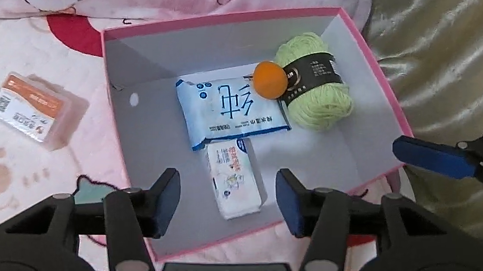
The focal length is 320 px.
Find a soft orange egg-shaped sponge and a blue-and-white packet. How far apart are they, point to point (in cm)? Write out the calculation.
Soft orange egg-shaped sponge: at (269, 81), depth ≈ 36.2 cm
Blue-and-white packet: at (219, 109), depth ≈ 36.2 cm
Offset in the image plane ≈ 6.5 cm
Depth offset = 36.2 - 36.2 = 0.0 cm
Distance = sqrt(offset in the image plane^2 + depth offset^2) = sqrt(6.5^2 + 0.0^2) = 6.5 cm
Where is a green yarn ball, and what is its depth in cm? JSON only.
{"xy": [324, 104], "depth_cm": 35.0}
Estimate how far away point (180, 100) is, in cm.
36.5
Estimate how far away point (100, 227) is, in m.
0.090
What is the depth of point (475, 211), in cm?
54.1
